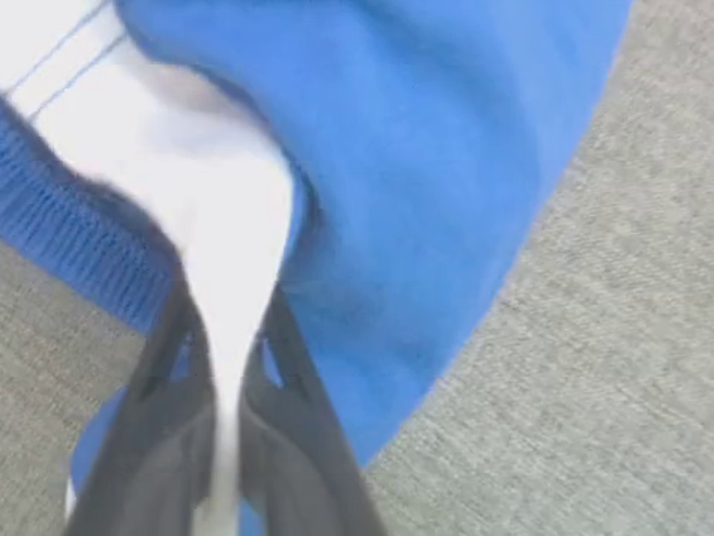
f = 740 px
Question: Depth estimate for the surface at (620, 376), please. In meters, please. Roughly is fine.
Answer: 0.17

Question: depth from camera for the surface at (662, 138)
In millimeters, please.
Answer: 181

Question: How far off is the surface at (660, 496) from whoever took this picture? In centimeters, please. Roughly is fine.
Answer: 16

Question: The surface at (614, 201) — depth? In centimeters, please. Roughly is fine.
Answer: 18

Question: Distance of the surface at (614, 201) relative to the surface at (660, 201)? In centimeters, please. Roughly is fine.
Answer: 1

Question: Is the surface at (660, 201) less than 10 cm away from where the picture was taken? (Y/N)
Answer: N

